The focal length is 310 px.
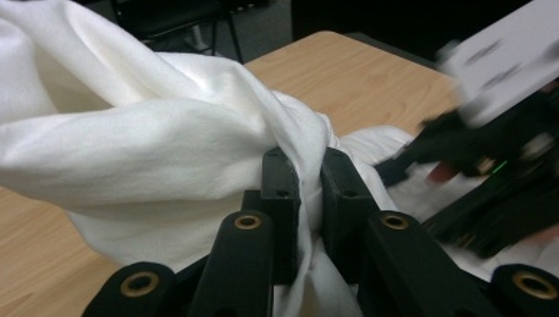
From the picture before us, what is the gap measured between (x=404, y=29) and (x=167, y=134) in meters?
1.029

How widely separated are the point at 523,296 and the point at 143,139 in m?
0.103

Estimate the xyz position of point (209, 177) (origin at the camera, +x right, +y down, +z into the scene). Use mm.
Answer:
(-27, 8, 120)

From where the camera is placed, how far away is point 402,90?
1.489ft

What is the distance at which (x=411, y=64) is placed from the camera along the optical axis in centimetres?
50.5

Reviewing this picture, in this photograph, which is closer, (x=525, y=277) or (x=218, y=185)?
(x=525, y=277)

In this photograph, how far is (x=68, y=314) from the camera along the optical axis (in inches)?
9.95

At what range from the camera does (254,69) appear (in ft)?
1.730

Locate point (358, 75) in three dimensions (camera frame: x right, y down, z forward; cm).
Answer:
(12.2, -12.9, 49.0)

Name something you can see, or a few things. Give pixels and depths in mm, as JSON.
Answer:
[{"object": "white cloth", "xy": [147, 143], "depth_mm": 100}]

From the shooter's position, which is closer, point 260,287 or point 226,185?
point 260,287

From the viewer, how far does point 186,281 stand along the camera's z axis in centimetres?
6.6

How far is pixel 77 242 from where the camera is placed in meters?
0.301

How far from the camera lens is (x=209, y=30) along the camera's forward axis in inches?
74.24

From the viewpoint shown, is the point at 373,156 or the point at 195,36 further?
the point at 195,36

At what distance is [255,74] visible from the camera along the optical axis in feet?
1.695

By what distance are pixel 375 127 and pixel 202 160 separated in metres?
0.300

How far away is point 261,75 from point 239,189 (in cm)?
41.5
